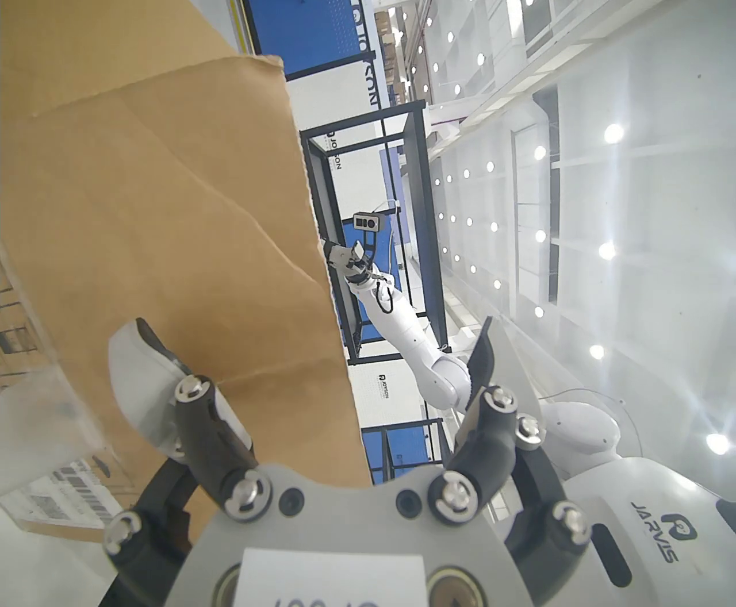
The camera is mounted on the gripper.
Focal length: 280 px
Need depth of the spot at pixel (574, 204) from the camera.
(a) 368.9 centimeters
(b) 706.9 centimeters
(a)
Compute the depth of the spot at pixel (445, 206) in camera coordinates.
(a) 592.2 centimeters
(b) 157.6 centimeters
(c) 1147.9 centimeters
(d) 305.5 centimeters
(a)
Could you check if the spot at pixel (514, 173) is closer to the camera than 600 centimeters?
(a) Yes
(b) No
(a)
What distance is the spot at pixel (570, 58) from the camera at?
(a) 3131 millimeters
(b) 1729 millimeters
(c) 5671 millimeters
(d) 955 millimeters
(a)
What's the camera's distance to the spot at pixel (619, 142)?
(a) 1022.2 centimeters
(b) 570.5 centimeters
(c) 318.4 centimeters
(c)
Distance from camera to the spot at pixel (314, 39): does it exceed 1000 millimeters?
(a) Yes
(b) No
(a)
